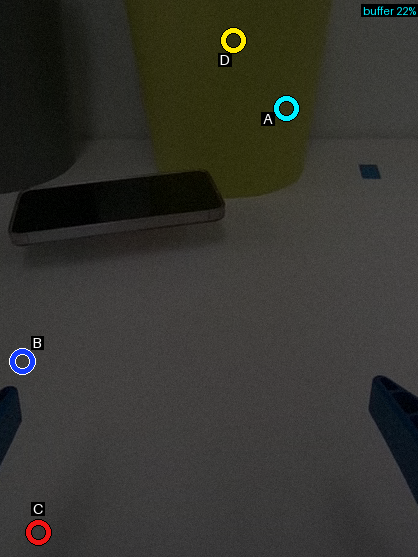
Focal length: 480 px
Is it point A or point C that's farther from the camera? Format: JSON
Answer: {"value": "point A"}
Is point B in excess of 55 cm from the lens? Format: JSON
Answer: {"value": false}
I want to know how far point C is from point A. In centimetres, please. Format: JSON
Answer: {"value_cm": 36.2}
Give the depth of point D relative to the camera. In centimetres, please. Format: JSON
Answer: {"value_cm": 36.3}
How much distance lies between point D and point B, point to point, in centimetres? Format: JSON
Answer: {"value_cm": 28.1}
